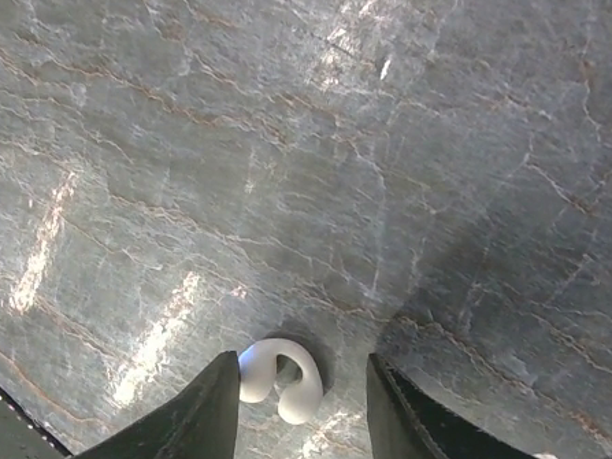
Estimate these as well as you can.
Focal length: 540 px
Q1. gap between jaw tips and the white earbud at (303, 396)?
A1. It's 0.013 m.

